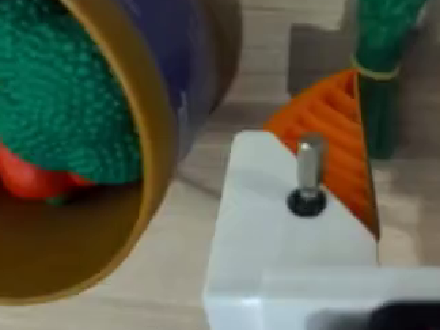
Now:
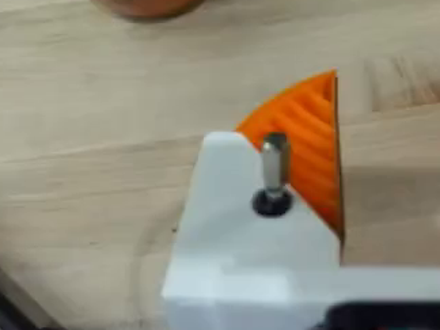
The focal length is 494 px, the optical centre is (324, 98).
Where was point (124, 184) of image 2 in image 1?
out of view
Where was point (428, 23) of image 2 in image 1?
out of view
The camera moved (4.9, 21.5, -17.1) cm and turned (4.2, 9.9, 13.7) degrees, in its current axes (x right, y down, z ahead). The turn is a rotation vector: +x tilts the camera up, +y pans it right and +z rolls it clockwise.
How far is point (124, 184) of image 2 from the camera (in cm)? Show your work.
Match in image 1: out of view, so can't triangulate
Depth ≈ 35.3 cm
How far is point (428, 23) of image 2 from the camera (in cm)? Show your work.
Match in image 1: out of view, so can't triangulate
Depth ≈ 38.0 cm
